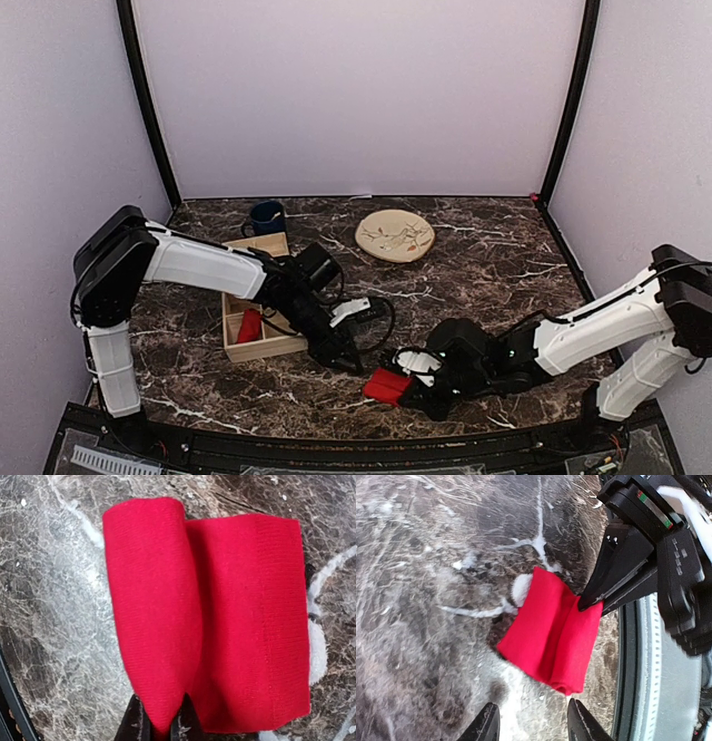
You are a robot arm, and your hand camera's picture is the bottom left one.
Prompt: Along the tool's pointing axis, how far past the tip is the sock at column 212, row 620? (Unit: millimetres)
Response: 25

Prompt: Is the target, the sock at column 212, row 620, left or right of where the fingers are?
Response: right

